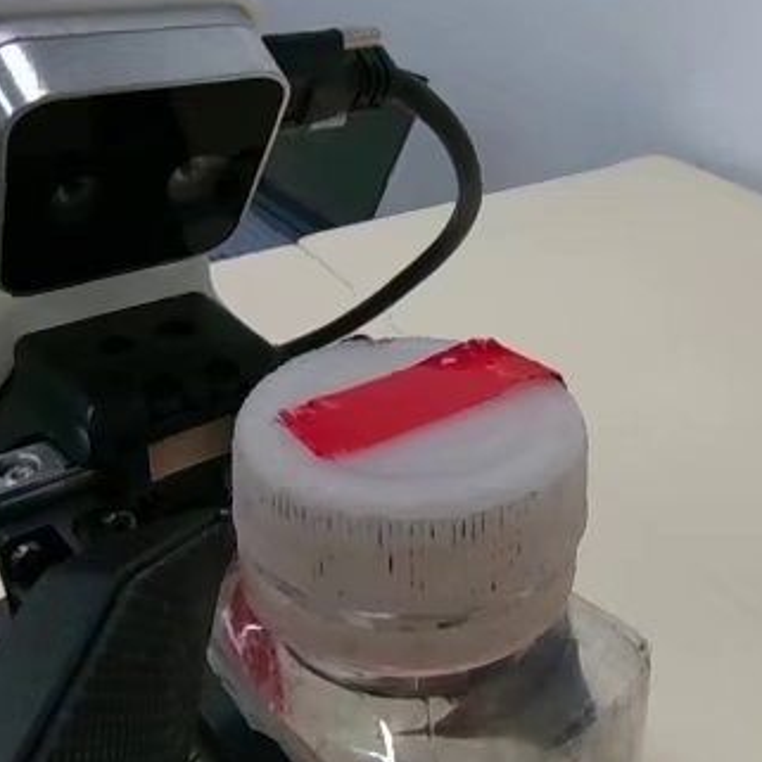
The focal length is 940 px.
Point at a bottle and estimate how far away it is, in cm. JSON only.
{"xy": [407, 637], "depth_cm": 10.2}
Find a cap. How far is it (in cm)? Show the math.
Pixel: (416, 554)
Endpoints: (233, 508), (585, 508)
Span in the image = 585 - 233 = 352 px
Real span ≈ 3.9 cm
Distance = focal length · real span / span in the image = 940 · 3.9 / 352 = 10.4 cm
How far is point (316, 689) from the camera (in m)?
0.113
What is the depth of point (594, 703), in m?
0.121
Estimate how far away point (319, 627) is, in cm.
10.3
